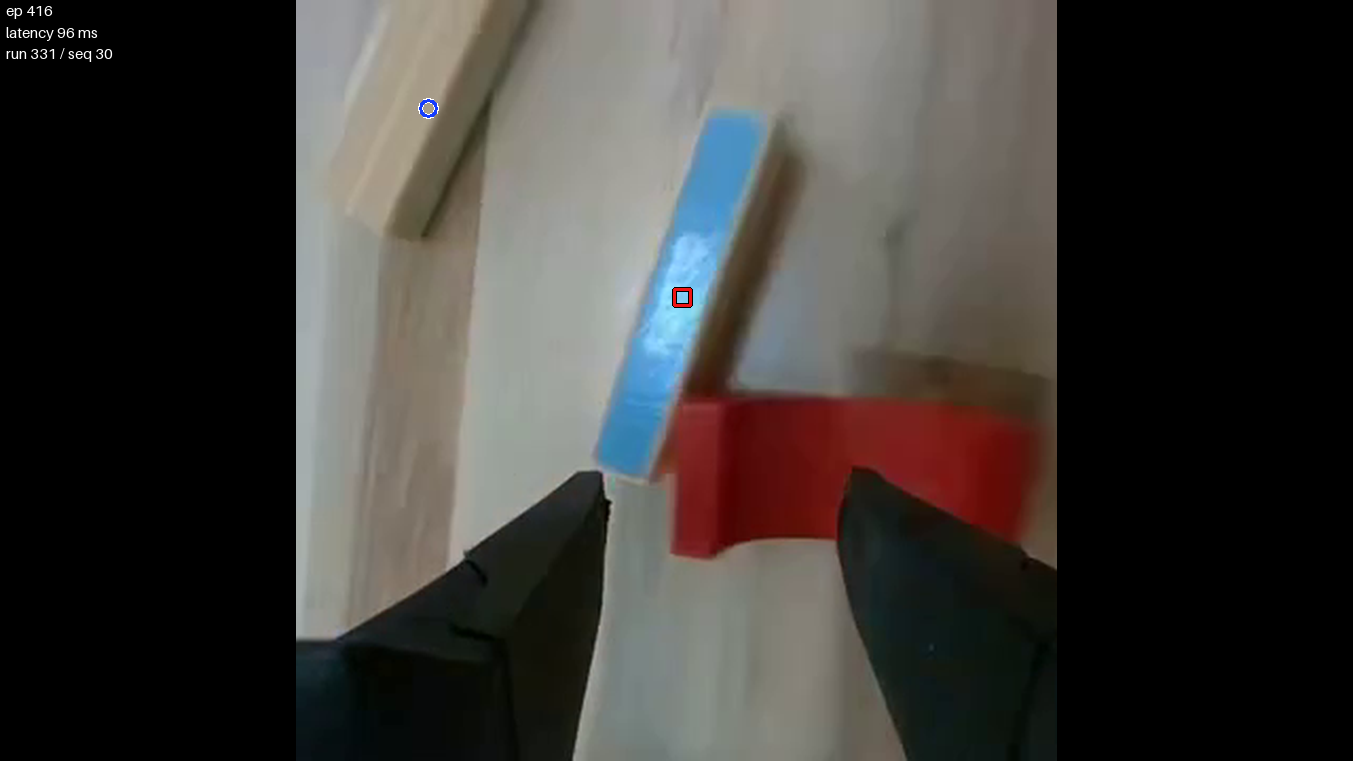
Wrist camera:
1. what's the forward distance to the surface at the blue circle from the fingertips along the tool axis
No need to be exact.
66 mm.
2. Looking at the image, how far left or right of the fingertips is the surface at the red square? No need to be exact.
5 mm to the left.
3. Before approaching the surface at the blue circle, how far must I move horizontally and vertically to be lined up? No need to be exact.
61 mm to the left, 62 mm up.
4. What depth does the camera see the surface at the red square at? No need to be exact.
128 mm.
